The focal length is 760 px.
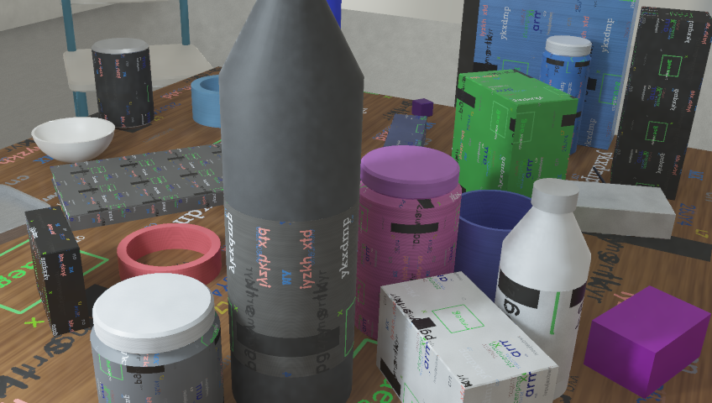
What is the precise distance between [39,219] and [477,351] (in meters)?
0.37

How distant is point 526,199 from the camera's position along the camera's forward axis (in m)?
0.65

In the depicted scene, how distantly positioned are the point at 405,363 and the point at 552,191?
0.15 meters

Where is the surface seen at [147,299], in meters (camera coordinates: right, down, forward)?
(-0.132, 0.062, 0.485)

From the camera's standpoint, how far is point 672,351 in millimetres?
565

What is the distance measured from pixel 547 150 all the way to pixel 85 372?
16.40 inches

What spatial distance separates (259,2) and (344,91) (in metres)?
0.07

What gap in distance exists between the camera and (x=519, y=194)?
0.66 meters

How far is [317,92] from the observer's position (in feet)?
1.40

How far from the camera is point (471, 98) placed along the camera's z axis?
0.70 m

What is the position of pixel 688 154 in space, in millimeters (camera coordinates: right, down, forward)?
(446, -62, 1025)

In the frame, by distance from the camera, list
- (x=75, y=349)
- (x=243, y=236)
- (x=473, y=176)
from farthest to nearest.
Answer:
(x=473, y=176) > (x=75, y=349) > (x=243, y=236)

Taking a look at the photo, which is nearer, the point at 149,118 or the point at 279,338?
the point at 279,338

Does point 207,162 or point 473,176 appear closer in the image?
point 473,176

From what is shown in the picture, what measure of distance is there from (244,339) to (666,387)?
31.7 cm

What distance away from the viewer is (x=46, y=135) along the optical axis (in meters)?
0.95

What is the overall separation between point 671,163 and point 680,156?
12mm

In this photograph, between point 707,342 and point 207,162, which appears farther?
point 207,162

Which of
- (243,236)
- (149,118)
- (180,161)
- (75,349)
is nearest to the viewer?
(243,236)

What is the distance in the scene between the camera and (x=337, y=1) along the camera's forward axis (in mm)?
891

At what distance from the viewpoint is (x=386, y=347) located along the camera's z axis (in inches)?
22.04

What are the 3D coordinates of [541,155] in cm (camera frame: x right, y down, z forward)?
(16.2, -4.0, 66.6)

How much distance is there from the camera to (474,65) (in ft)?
3.48
